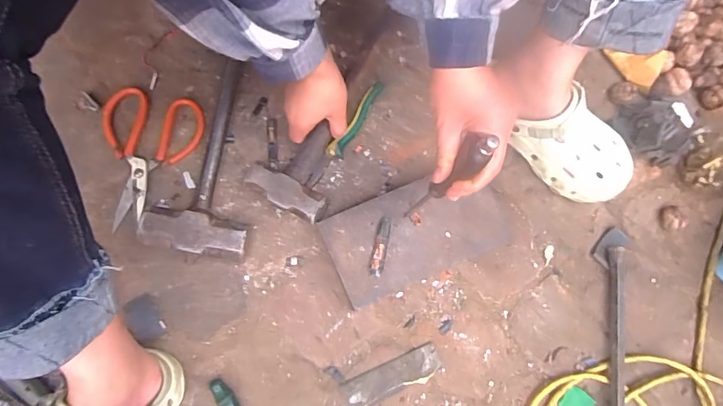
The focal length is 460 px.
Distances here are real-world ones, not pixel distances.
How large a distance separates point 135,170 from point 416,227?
365 mm

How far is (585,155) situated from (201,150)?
51.0cm

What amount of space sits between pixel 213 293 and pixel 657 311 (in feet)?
1.99

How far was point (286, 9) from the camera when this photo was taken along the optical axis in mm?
410

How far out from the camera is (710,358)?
62.9 cm

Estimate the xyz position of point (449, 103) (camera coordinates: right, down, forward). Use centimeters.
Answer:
(7.8, -8.7, 41.8)

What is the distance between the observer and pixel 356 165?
647 mm

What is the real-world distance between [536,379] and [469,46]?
440mm

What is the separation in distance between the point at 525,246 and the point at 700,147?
11.40 inches

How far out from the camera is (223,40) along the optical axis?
1.338 feet

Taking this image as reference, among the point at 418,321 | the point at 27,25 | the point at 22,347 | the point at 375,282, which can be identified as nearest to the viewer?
the point at 27,25

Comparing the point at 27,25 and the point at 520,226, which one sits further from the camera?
the point at 520,226

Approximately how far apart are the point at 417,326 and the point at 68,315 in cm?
40.3

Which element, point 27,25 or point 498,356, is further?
point 498,356

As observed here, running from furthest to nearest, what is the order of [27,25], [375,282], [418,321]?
[418,321] → [375,282] → [27,25]

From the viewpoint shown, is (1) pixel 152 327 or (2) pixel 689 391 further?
(2) pixel 689 391

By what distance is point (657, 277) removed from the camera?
26.04 inches

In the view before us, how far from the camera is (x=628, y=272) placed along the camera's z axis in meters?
0.66

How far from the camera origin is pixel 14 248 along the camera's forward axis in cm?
29.6

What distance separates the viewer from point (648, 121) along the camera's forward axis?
67.4 cm

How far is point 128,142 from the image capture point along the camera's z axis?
23.54 inches

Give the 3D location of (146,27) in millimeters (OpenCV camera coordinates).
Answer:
(-298, -241, 653)

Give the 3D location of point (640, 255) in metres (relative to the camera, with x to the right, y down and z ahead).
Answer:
(0.400, 0.077, 0.671)
